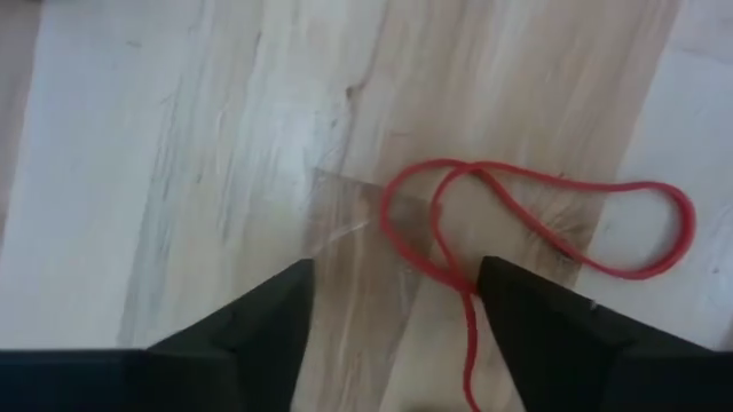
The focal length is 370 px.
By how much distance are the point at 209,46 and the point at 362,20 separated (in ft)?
0.15

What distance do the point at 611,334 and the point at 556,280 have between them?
1.86 inches

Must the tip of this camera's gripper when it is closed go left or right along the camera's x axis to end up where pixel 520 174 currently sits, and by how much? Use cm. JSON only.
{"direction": "right", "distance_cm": 3.3}

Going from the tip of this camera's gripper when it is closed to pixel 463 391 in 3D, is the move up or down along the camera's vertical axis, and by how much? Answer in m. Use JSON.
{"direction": "down", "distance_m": 0.037}

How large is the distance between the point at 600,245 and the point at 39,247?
6.82 inches

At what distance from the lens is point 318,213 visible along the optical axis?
11.1 cm

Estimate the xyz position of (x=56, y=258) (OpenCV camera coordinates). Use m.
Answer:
(-0.100, 0.016, 0.118)

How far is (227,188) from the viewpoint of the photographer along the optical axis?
112 mm

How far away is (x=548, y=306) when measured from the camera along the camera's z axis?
0.245 ft

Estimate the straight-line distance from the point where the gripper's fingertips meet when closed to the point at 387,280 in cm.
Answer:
0.5

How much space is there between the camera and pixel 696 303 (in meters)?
0.11

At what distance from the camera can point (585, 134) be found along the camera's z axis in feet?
0.34

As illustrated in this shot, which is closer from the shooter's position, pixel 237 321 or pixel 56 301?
pixel 237 321

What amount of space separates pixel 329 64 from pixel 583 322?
0.09 metres

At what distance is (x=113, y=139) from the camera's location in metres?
0.11

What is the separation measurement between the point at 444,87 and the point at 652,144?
0.197 ft

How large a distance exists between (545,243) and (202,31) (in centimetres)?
11.8

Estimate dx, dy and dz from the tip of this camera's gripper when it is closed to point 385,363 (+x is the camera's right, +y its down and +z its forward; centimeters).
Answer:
(-0.5, 2.8, 0.5)

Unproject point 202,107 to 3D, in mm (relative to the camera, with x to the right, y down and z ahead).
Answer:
(-50, -31, 110)

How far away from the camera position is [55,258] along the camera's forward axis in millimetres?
118

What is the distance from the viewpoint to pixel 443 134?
0.11 metres

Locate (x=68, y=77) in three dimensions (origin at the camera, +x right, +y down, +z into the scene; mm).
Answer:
(-92, -40, 112)

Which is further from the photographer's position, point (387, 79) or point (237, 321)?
point (387, 79)

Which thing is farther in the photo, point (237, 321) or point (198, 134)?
point (198, 134)

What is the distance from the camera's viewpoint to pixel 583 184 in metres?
0.10
